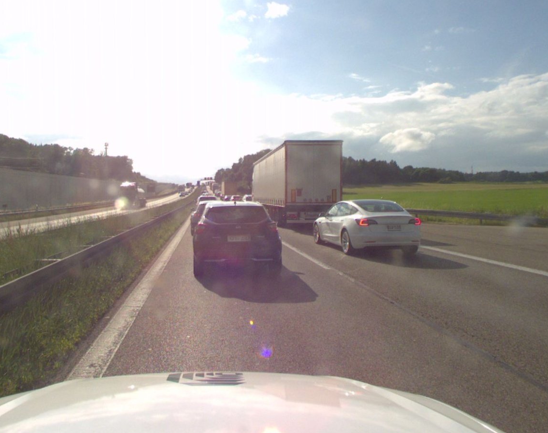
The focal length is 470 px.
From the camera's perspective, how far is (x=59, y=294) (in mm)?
5566

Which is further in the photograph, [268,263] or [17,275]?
[268,263]

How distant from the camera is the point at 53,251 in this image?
7.03 metres

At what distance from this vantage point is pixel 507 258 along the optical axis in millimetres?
11959

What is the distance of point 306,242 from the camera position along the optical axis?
51.4ft

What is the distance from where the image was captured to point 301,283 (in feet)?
28.3

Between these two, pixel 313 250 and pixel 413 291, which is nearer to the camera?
pixel 413 291

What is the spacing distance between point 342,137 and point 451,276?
13.1m

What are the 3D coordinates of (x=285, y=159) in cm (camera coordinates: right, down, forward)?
(35, -247, 2068)

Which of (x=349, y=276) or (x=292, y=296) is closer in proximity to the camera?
(x=292, y=296)

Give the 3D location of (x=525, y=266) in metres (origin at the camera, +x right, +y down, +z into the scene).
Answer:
(5.09, 1.00, 10.74)

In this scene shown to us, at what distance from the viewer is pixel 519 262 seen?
11237 millimetres

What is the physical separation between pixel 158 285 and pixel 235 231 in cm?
178

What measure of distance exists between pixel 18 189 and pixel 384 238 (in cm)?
5827

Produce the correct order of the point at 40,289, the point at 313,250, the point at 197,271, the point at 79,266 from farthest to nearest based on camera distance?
the point at 313,250 → the point at 197,271 → the point at 79,266 → the point at 40,289

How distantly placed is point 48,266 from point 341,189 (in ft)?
56.3

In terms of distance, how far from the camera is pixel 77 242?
25.6 ft

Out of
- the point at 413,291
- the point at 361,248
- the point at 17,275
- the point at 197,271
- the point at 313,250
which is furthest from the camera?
the point at 313,250

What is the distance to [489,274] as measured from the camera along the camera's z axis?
958cm

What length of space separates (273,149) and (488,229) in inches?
393

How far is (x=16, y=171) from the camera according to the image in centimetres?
5641

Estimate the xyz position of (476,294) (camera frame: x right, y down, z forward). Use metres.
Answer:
(2.99, 1.15, 7.76)

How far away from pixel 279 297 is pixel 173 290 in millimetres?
1898
